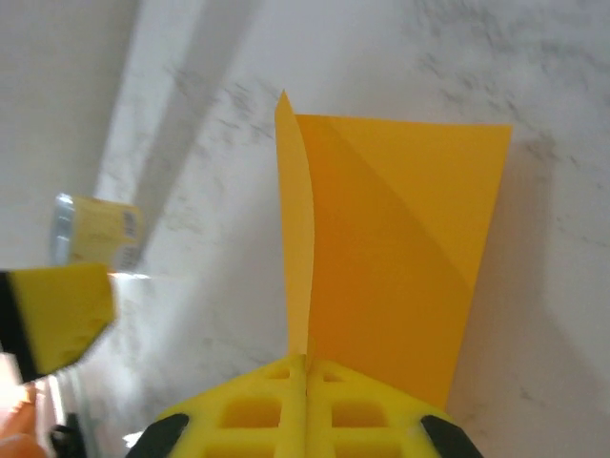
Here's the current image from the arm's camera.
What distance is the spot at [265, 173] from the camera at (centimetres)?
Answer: 22.1 centimetres, roughly.
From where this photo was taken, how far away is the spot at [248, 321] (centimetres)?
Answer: Close to 21.6 centimetres.
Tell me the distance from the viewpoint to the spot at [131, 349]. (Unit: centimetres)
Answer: Close to 34.5 centimetres.
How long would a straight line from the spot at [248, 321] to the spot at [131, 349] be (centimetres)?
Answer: I get 19.1 centimetres.
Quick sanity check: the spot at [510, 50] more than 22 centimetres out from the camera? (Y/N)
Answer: N
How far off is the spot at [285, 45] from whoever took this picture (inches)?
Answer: Approximately 8.7 inches.
